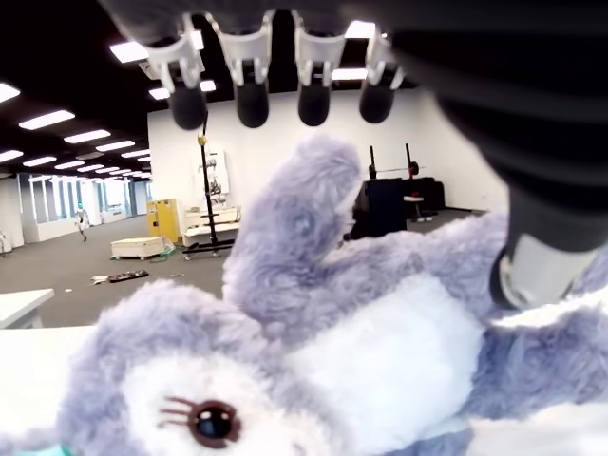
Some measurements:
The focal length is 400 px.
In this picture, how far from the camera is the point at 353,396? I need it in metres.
0.13 m
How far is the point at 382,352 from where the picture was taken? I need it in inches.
5 in
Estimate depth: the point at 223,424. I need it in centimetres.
10 cm
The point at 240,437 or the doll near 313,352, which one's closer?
The point at 240,437
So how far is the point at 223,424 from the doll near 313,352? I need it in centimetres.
4 cm
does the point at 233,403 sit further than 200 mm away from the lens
Nope
